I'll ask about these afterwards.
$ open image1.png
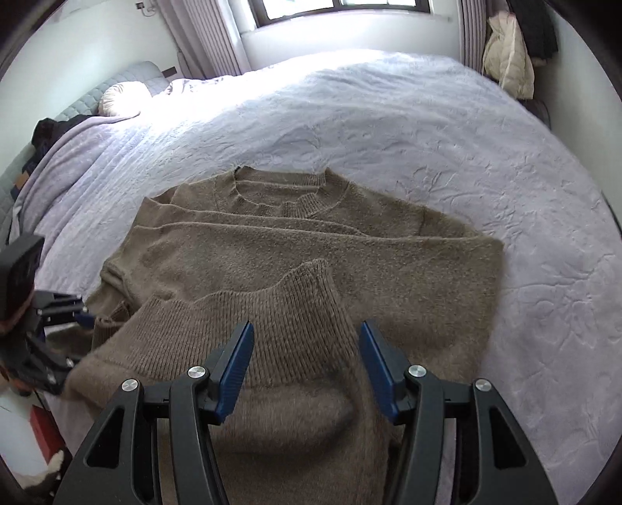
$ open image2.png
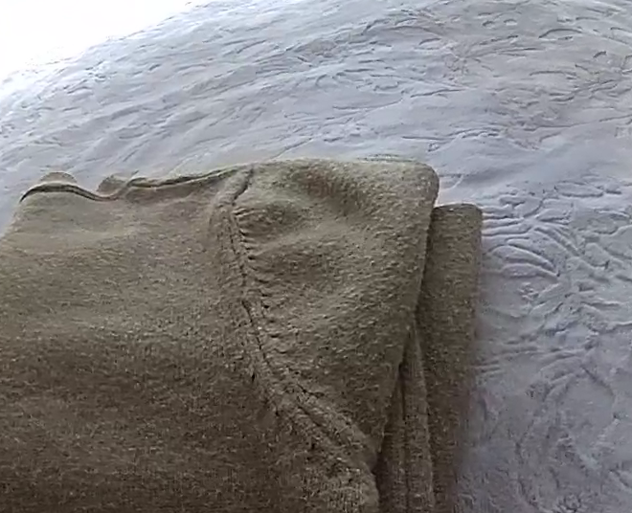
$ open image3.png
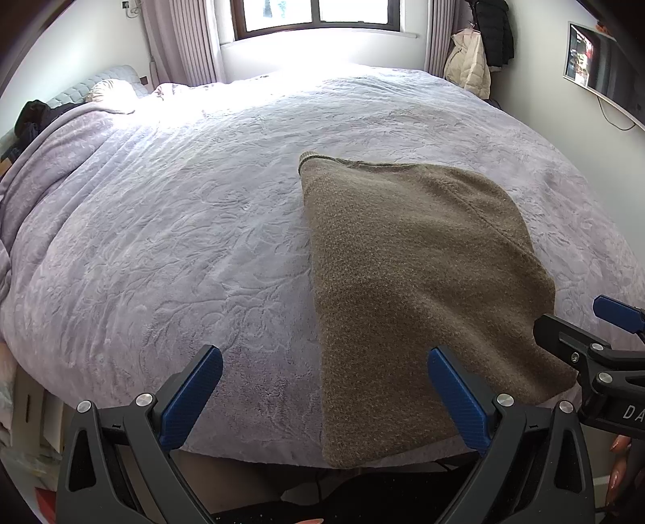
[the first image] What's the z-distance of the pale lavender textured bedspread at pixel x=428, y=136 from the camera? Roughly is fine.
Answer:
235 mm
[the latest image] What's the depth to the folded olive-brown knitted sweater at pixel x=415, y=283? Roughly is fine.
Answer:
138 mm
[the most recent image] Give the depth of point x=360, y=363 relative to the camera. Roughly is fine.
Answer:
121 mm
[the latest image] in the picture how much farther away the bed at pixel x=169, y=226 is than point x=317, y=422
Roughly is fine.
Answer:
134 mm
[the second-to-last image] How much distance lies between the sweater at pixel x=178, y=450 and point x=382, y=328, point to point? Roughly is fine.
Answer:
69 mm
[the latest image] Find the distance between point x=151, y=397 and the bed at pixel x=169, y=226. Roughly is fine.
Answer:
278 mm
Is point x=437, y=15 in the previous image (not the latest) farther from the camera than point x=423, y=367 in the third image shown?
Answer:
yes
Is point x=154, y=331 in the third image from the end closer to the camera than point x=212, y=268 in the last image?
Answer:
yes
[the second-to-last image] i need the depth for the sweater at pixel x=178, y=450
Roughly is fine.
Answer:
154 mm
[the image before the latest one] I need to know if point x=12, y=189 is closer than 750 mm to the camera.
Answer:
yes
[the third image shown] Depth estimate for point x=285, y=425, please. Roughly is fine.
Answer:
143 mm
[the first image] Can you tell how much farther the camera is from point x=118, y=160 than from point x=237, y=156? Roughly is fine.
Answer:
337 mm
